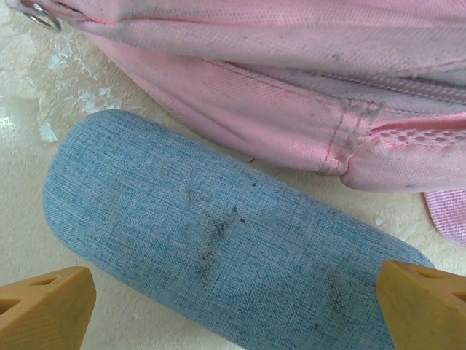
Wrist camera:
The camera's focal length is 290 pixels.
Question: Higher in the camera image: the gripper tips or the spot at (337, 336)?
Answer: The gripper tips.

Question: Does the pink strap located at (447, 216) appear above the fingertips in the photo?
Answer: Yes.

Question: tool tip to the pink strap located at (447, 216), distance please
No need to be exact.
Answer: 4 inches.

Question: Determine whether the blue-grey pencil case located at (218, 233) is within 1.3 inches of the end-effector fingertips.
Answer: Yes.

